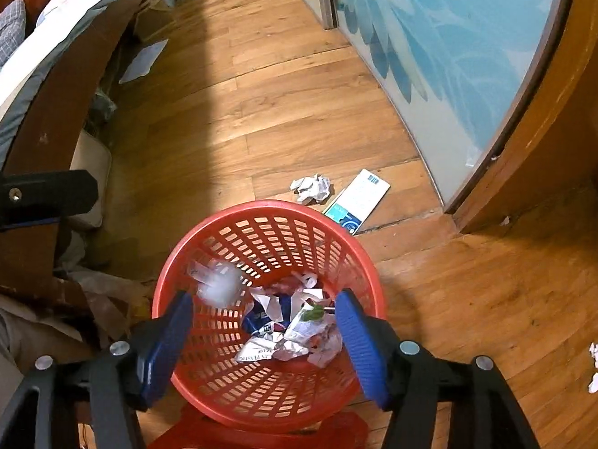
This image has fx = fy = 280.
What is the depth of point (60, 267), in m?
0.376
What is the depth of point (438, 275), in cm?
46.3
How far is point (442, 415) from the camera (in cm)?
37.5
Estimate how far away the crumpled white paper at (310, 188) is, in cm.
59.8
